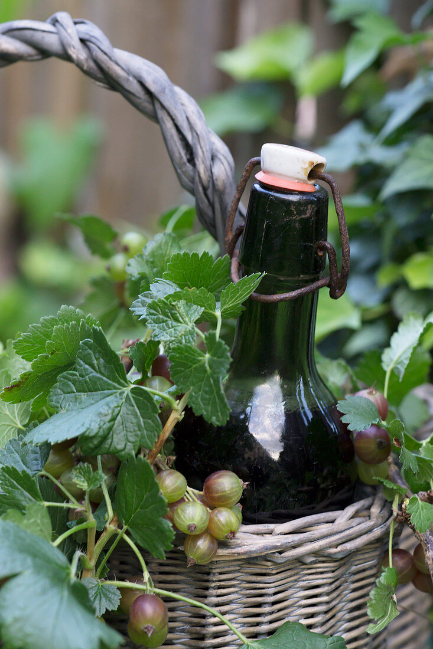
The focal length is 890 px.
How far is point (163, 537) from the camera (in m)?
0.340
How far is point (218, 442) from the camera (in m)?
0.395
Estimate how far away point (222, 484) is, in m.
0.364
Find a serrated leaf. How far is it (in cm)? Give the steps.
Location: (101, 406)
Opposite edges: (70, 371), (138, 447)
Size in the image = √((138 − 70)² + (447 − 371)²) = 102 px
Real size ≈ 4.0 cm
Distance from the camera = focal length × real size ÷ size in the image = 890 × 4.0 ÷ 102 = 34.9 cm
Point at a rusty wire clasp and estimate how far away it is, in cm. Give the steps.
Location: (322, 245)
Opposite edges: (231, 202), (347, 278)
Size in the image = √((347 − 231)² + (278 − 202)²) = 139 px
Real size ≈ 6.2 cm
Distance from the camera = focal length × real size ÷ size in the image = 890 × 6.2 ÷ 139 = 39.7 cm
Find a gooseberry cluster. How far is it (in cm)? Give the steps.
Location: (373, 442)
Opposite edges: (371, 484), (374, 387)
Size in the image = √((374 − 371)² + (484 − 387)²) = 97 px
Real size ≈ 4.4 cm
Distance from the camera = focal length × real size ÷ size in the image = 890 × 4.4 ÷ 97 = 40.4 cm
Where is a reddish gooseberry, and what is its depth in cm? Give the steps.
Location: (223, 488)
Opposite edges: (202, 492), (243, 485)
Size in the image = √((243 − 202)² + (492 − 485)²) = 42 px
Real size ≈ 1.6 cm
Distance from the camera = focal length × real size ÷ size in the image = 890 × 1.6 ÷ 42 = 33.9 cm
